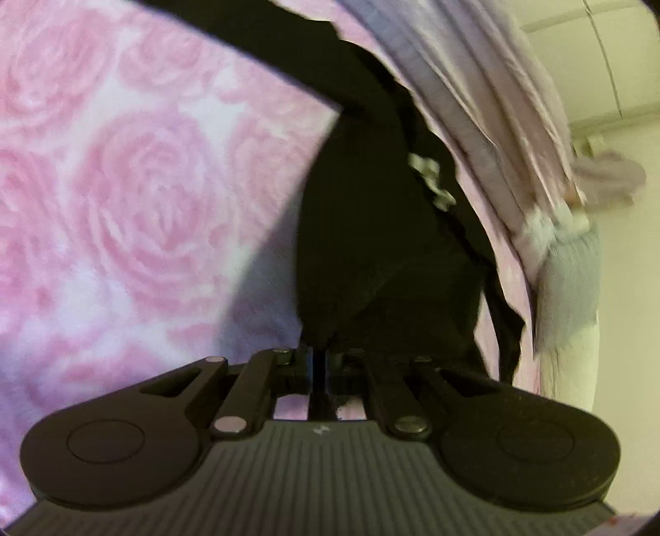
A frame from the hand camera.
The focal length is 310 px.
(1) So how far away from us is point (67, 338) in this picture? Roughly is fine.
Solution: 0.12 m
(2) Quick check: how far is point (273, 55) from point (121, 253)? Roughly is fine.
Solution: 0.24 m
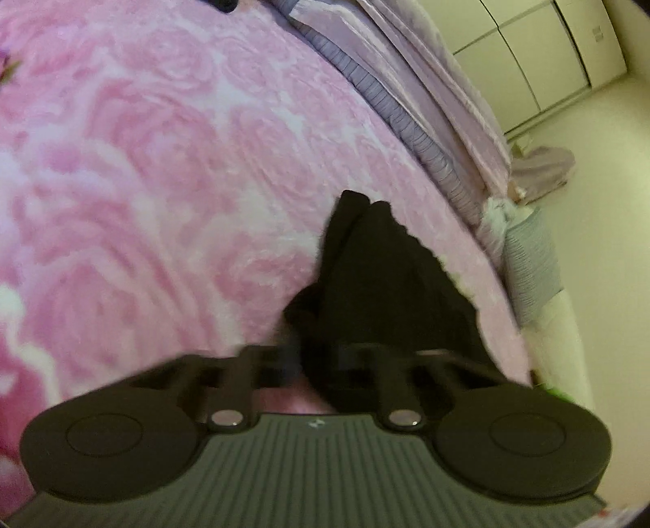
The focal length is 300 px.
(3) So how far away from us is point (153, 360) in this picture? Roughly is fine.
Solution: 0.10 m
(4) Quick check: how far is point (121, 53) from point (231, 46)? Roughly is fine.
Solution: 0.18 m
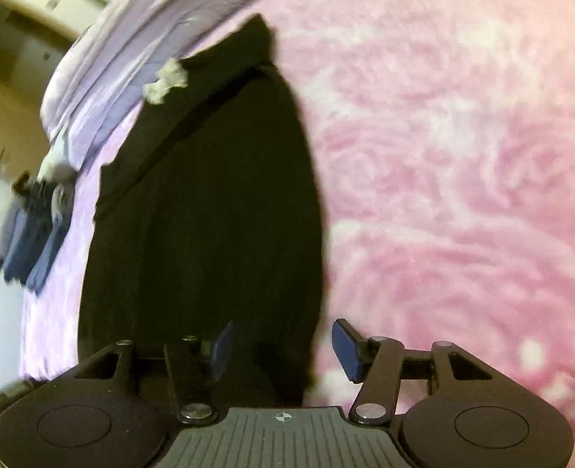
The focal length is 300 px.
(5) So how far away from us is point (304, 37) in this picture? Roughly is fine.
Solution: 0.32 m
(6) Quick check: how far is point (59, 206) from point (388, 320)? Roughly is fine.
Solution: 0.89 m
